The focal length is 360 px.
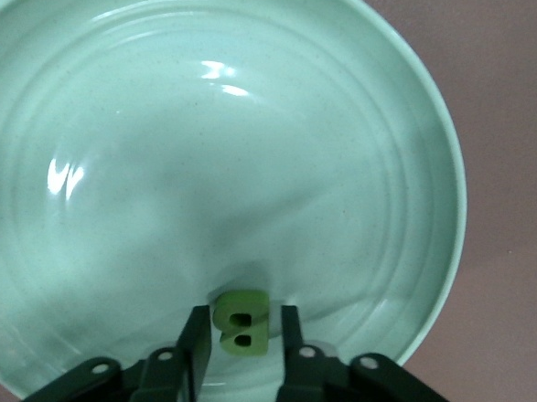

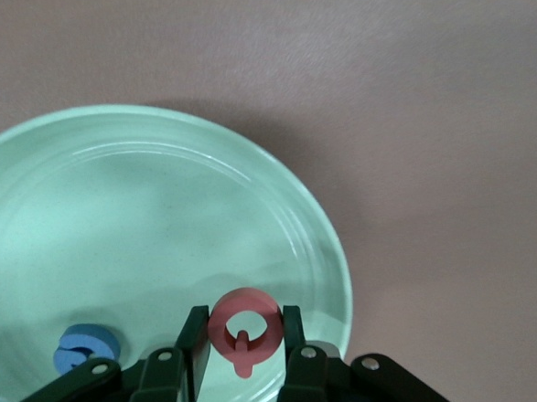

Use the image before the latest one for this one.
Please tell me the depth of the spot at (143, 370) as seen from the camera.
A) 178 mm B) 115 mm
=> B) 115 mm
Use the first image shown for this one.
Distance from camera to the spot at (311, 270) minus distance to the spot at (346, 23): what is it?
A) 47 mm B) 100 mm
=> A) 47 mm
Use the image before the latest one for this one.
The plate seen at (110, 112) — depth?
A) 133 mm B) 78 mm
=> A) 133 mm
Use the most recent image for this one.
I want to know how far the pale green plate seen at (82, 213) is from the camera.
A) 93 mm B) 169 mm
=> B) 169 mm
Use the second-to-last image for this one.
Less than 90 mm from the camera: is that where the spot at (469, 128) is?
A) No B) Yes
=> A) No
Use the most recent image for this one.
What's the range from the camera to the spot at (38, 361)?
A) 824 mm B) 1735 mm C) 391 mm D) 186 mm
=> D) 186 mm
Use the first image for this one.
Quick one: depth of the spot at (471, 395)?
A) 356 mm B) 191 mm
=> B) 191 mm
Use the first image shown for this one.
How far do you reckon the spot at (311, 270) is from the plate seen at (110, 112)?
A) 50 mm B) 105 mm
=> B) 105 mm
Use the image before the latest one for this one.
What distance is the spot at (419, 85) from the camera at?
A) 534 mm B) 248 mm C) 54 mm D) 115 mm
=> D) 115 mm
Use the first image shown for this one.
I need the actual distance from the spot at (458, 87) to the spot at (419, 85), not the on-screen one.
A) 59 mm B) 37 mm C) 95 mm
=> B) 37 mm
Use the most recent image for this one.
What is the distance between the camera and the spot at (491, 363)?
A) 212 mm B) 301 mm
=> A) 212 mm
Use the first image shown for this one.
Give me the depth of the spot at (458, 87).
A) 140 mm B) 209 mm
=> A) 140 mm
